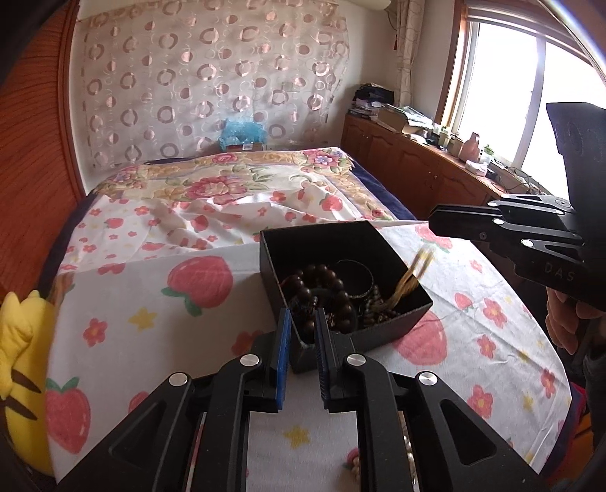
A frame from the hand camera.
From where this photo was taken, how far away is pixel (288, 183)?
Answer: Estimated at 103.3 centimetres.
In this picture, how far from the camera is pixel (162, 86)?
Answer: Depth: 114.5 centimetres.
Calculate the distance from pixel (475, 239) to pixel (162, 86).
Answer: ~200.5 centimetres
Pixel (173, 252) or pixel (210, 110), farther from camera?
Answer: Pixel (210, 110) is farther.
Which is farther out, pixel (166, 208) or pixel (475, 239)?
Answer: pixel (166, 208)
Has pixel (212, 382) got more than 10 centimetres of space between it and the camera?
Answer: No
